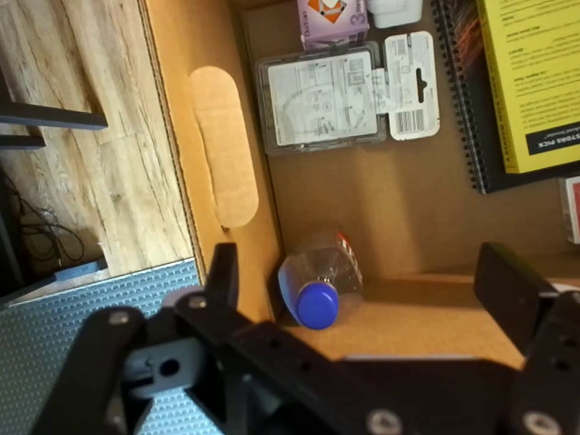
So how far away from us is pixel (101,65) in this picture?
1360mm.
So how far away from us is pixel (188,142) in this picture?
252mm.
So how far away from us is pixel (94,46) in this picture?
1353mm.
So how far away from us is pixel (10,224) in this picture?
1425mm.
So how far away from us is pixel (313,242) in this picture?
396mm.
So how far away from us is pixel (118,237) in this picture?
1440mm.
